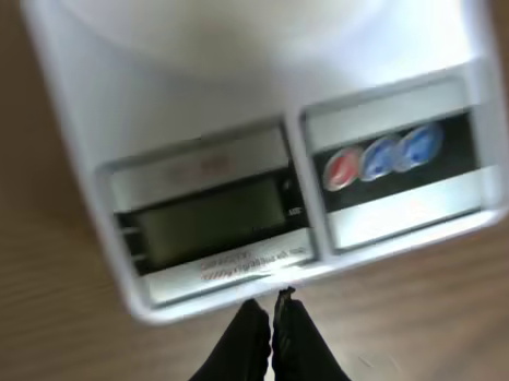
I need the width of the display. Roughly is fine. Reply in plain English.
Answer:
The real-world width of the display is close to 21 mm.
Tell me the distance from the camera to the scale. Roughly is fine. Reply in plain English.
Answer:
The scale sits 127 mm from the camera.
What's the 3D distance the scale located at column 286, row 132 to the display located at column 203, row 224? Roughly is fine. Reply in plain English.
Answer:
The real-world distance between the scale located at column 286, row 132 and the display located at column 203, row 224 is approximately 45 mm.
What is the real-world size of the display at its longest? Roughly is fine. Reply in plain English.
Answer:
The longest side of the display is approximately 51 mm.
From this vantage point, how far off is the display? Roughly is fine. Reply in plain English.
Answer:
The display is at a depth of 129 mm.
